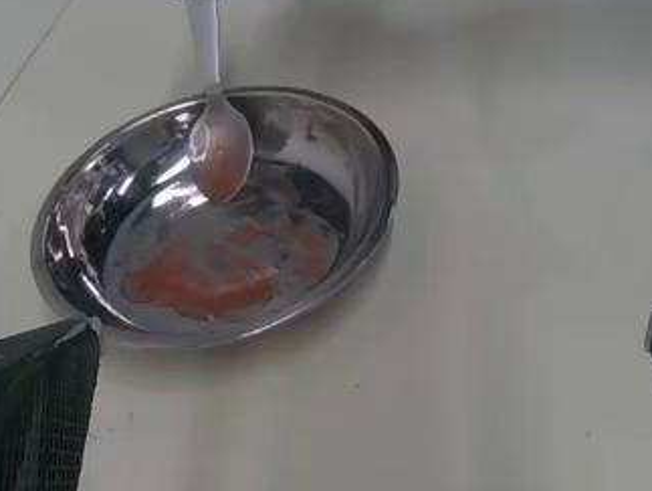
Quick one: depth of the point at 285,95 (m)? Leave out the unit. Answer: 0.337
What's the depth to the point at 212,342 (m)? Leave out the unit. Answer: 0.259
From the small silver metal spoon at 216,130, how far is the point at 285,95 (m)? Leave out the unit. Answer: 0.032
Range to the small silver metal spoon at 216,130 (m)? Leave out the unit. Answer: 0.339
The point at 130,467 further away than the point at 356,53? Write 1 for yes and 0 for no. Answer: 0
Has the point at 620,205 got more than 0.2 m of space between it and the camera? Write 1 for yes and 0 for no. Answer: 1
In this image, is the point at 204,180 over 0.2 m away from the camera? Write 1 for yes and 0 for no. Answer: 1
Looking at this photo, what's the depth of the point at 219,378 (m)? Leave out the unit. Answer: 0.270
